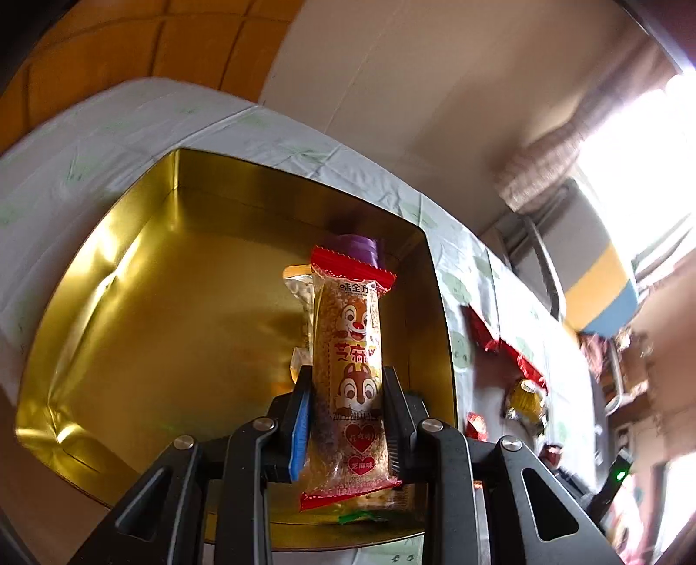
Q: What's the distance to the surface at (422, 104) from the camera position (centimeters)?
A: Looks like 92.3 cm.
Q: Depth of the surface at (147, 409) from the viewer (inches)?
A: The surface at (147, 409) sits about 5.1 in away.
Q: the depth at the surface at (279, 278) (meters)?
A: Roughly 0.226 m from the viewpoint.
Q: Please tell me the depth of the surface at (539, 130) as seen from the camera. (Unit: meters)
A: I'd estimate 0.793 m.
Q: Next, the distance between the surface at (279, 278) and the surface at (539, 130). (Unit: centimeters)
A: Around 135.7 cm.
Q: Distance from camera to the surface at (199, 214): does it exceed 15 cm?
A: yes
